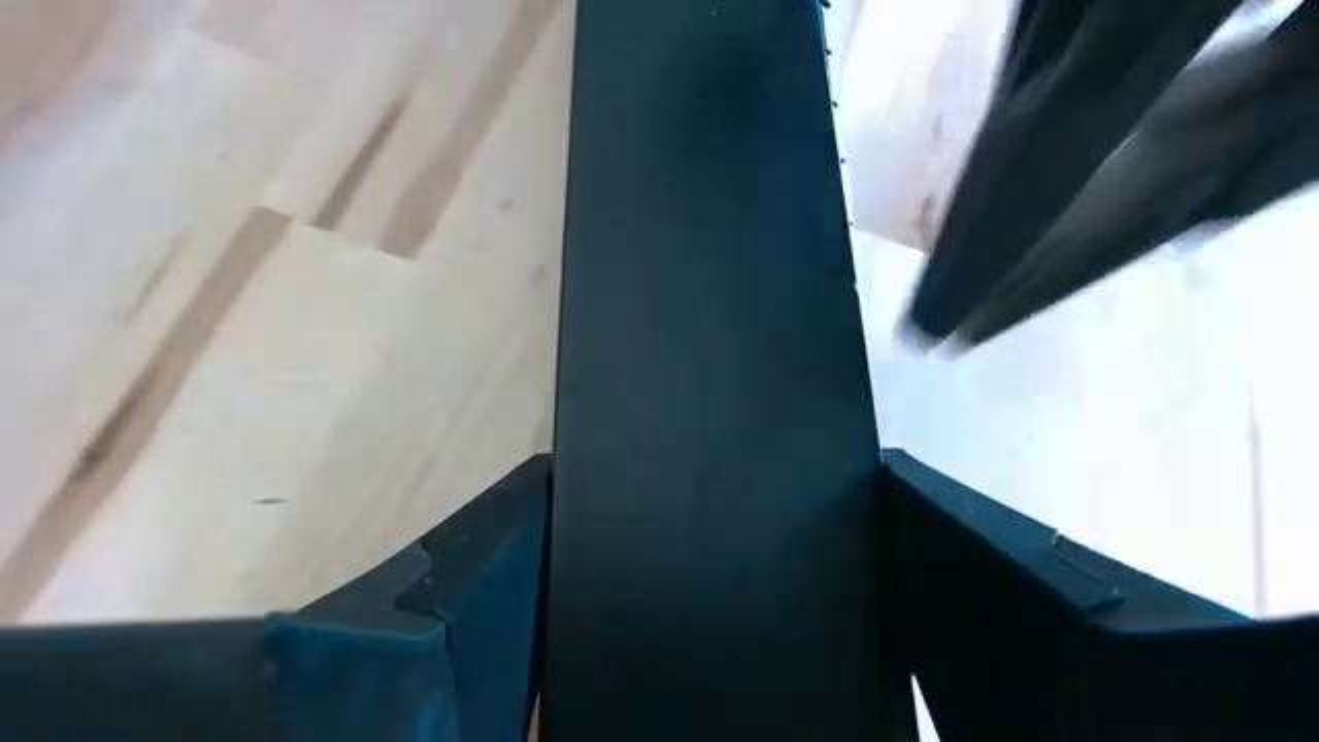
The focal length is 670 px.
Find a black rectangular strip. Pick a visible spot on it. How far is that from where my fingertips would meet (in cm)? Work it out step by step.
Where the fingertips would meet: pixel (726, 485), depth: about 10.9 cm
Black rectangular strip: pixel (716, 627), depth: about 8.7 cm
Forward = object depth - fingertip depth = 8.7 - 10.9 = -2.2 cm
Right of the fingertips: about -0.3 cm
Down from the fingertips: about 1.5 cm
Straight-line distance = sqrt(forward^2 + right^2 + down^2) = sqrt((-2.2)^2 + (-0.3)^2 + 1.5^2) = 2.7 cm
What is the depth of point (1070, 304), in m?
0.173
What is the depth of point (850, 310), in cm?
10.6
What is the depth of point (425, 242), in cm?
15.9
